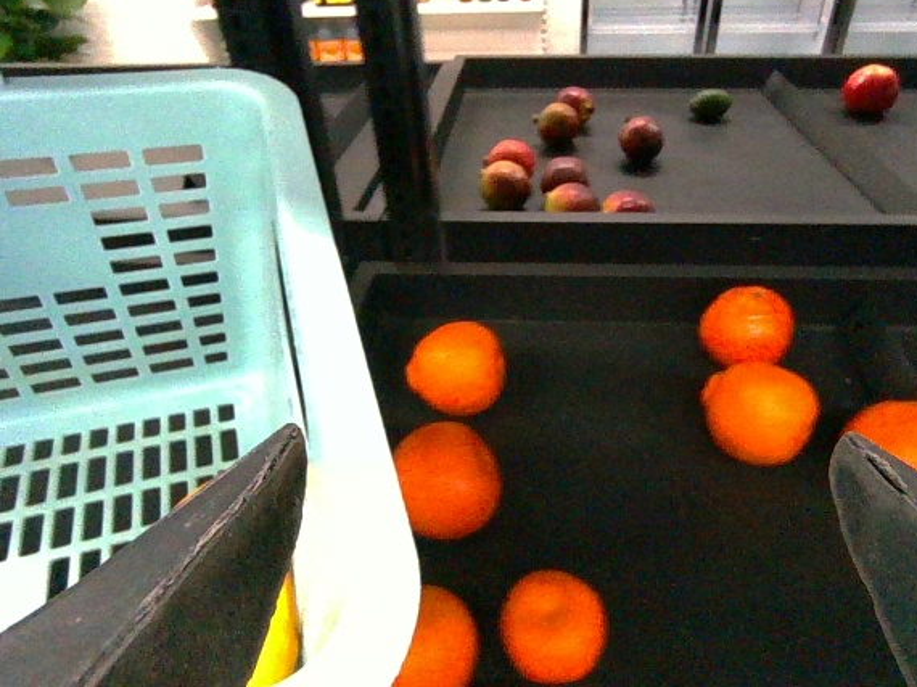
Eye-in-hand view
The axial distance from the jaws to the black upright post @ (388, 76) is 34.2 centimetres.
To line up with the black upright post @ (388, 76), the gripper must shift left.
